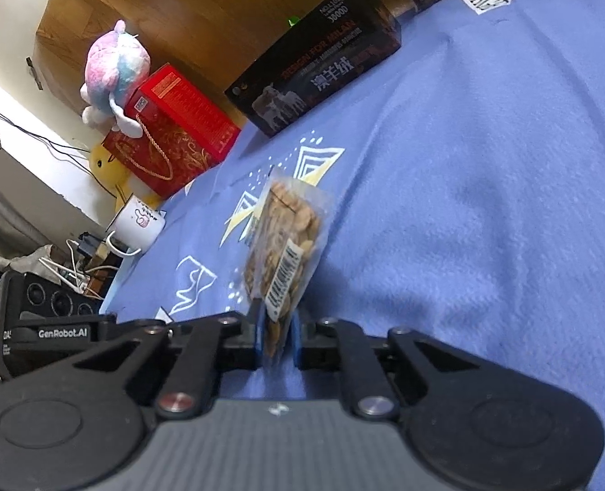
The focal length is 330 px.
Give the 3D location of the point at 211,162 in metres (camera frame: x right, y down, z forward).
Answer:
(-0.155, -0.141, 0.544)

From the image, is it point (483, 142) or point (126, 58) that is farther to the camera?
point (126, 58)

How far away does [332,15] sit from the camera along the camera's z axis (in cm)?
26.1

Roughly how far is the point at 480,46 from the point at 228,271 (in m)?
0.236

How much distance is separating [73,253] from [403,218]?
92.9 cm

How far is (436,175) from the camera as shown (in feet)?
0.468

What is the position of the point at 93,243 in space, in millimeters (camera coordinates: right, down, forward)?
(-570, 2, 791)

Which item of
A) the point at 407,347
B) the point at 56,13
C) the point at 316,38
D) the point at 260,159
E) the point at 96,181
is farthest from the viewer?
the point at 96,181

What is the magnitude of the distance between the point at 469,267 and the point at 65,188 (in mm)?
959

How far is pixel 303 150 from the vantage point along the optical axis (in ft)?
0.906

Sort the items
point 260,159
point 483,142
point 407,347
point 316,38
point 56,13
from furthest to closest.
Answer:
1. point 56,13
2. point 260,159
3. point 316,38
4. point 483,142
5. point 407,347

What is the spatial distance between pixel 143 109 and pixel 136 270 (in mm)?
272

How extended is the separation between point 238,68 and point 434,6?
0.362 metres

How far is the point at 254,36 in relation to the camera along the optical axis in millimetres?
461

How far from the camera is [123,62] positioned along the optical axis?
43.0 cm

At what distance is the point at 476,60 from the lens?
0.511 ft

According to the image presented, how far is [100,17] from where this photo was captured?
44.2 cm

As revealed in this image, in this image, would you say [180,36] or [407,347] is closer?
[407,347]

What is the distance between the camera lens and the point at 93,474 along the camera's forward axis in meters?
0.032

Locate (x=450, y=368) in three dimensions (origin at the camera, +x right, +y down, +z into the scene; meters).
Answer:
(0.036, 0.030, 0.072)

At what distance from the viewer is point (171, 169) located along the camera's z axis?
56.8 cm

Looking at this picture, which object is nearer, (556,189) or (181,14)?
(556,189)

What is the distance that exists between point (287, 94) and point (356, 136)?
0.523ft
